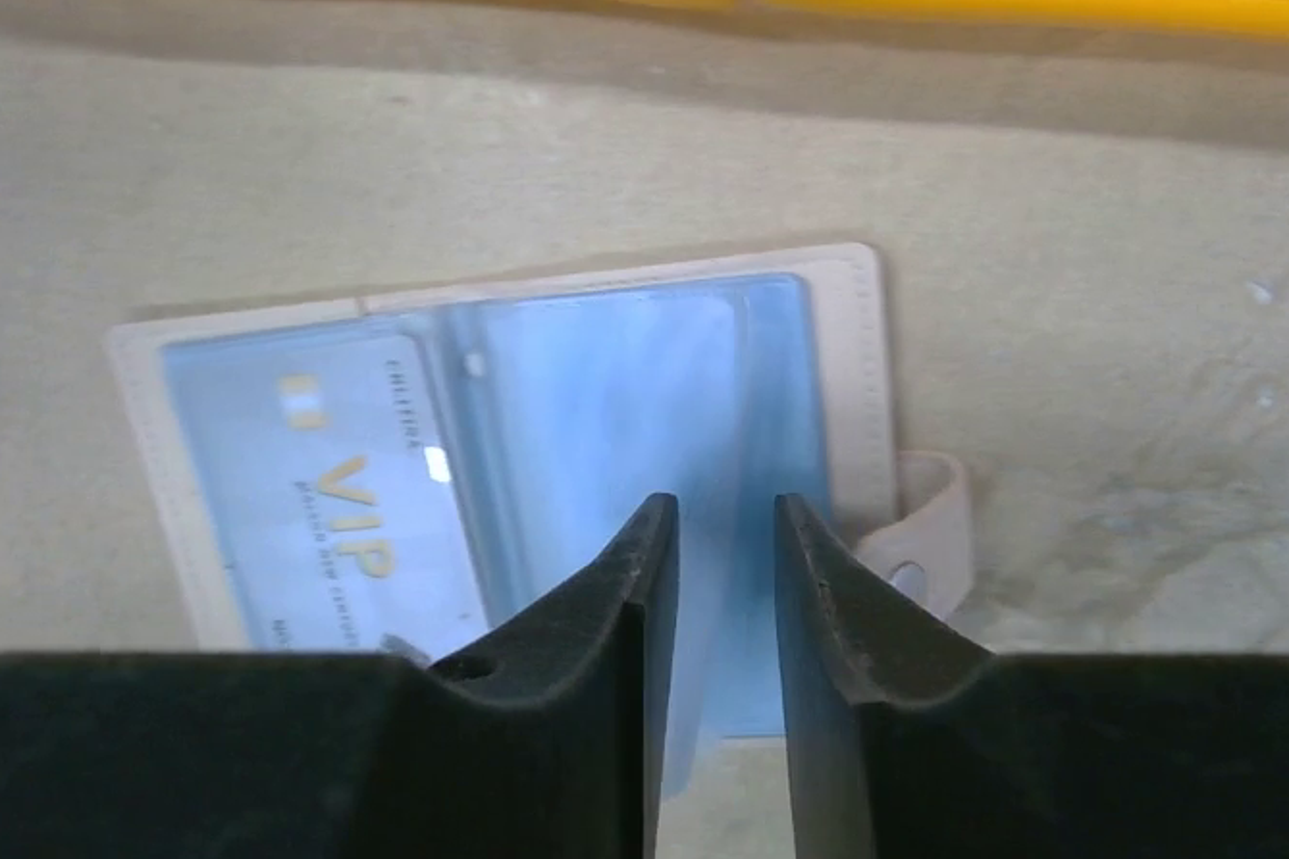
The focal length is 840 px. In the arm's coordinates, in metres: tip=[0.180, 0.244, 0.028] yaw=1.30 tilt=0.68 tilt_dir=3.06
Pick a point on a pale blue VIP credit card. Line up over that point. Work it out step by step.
Pale blue VIP credit card: pixel (301, 401)
Going straight down, the gripper lands at: (740, 481)
Error right in the picture ≈ -0.093 m
Error up in the picture ≈ 0.015 m
Picture right, in the arm's axes = (cos(yaw), sin(yaw)) = (cos(1.30), sin(1.30)) = (0.267, 0.964)
Picture up, in the arm's axes = (-sin(yaw), cos(yaw)) = (-0.964, 0.267)
Move = error right × picture right + error up × picture up = -0.093 × (0.267, 0.964) + 0.015 × (-0.964, 0.267) = (-0.039, -0.086) m
Target = tip + move = (0.180, 0.244) + (-0.039, -0.086) = (0.141, 0.158) m
Length of the move = √((-0.039)² + (-0.086)²) = 0.094 m
Lined up before the move (within 0.02 m)? 0.094 ≥ 0.02, so no
